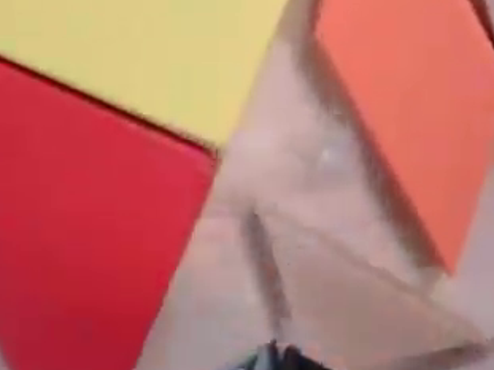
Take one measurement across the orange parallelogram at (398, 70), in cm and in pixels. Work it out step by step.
True span ≈ 2.5 cm
Edge pixels: (347, 95), (487, 28)
Apparent span = √((487 − 347)² + (95 − 28)²) = 155 px
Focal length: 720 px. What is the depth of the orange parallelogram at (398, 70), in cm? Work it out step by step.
Distance from the camera = focal length × true span ÷ apparent span = 720 × 2.5 ÷ 155 = 11.6 cm
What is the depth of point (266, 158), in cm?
12.2
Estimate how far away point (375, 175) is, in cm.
12.4
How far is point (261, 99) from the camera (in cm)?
11.9
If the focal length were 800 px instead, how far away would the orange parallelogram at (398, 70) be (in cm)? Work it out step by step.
Distance from the camera = focal length × true span ÷ apparent span = 800 × 2.5 ÷ 155 = 12.9 cm
